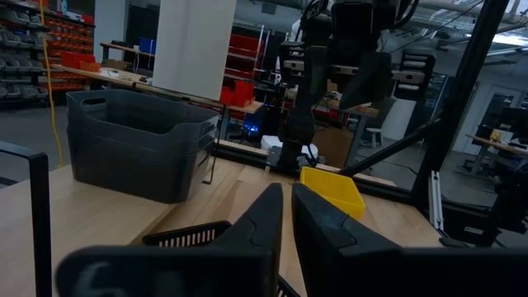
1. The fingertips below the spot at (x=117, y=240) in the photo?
no
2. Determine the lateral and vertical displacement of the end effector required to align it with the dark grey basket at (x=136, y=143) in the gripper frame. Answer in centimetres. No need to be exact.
left: 19 centimetres and down: 6 centimetres
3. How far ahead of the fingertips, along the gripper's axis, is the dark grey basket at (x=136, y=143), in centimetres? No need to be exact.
around 25 centimetres
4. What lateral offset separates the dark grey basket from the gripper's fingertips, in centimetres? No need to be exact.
left: 19 centimetres
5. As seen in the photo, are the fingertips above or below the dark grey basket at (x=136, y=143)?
below
